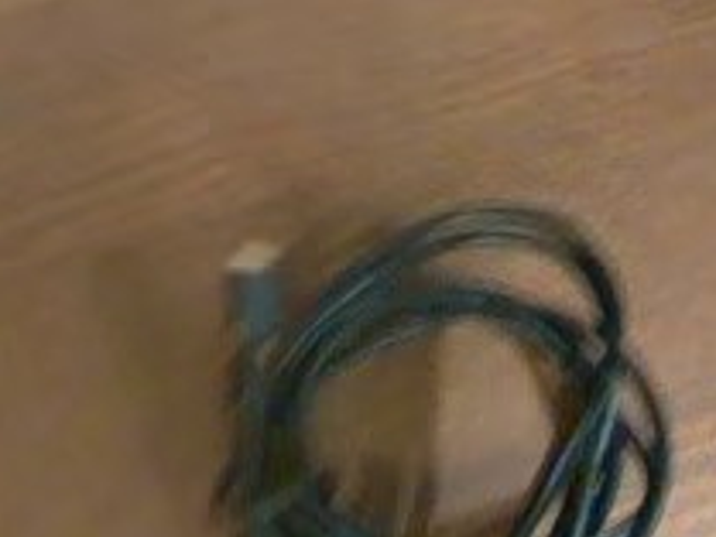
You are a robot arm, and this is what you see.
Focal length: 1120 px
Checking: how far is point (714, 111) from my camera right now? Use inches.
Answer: Around 18.3in.
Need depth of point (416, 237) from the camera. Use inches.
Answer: Around 16.2in.
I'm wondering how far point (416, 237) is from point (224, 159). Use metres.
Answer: Around 0.077m.
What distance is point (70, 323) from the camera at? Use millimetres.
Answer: Around 384mm.
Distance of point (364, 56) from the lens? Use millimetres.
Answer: Around 440mm.
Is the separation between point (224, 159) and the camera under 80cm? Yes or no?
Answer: Yes.
